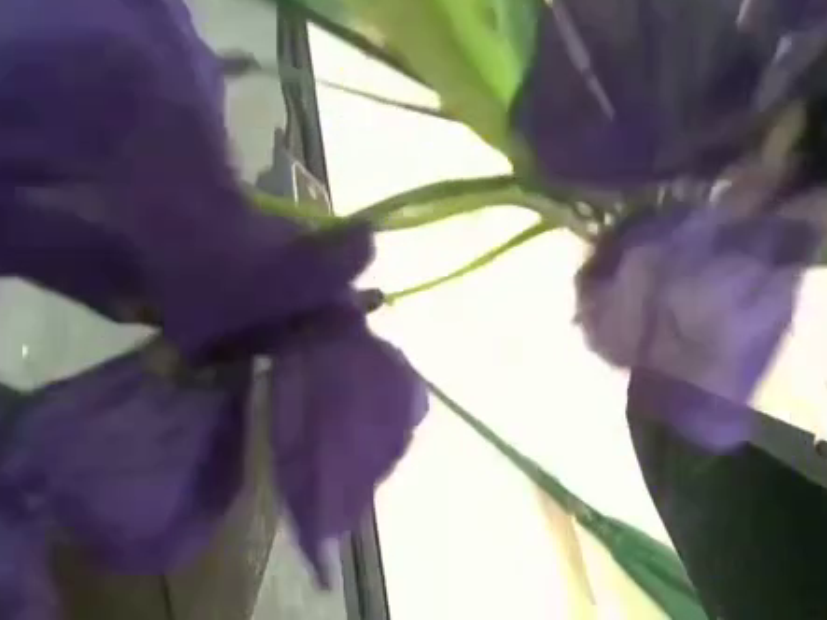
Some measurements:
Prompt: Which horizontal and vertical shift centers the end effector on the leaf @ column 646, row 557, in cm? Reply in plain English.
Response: 8.8 centimeters to the right and 14.4 centimeters down, then it's aligned.

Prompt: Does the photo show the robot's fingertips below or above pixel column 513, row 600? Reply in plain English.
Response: In the photo, the robot's fingertips are above pixel column 513, row 600.

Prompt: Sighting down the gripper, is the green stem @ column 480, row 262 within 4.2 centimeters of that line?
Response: nope

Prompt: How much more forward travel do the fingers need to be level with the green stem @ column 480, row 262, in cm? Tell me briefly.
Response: 24.0 centimeters or so.

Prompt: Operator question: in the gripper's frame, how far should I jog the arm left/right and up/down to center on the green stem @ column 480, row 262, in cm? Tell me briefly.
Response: You'd move 2.7 centimeters to the right and 5.7 centimeters down.

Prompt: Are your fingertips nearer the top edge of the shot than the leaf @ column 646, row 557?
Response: Yep.

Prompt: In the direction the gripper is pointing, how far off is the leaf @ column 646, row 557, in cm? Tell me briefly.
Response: Still 10.3 centimeters.

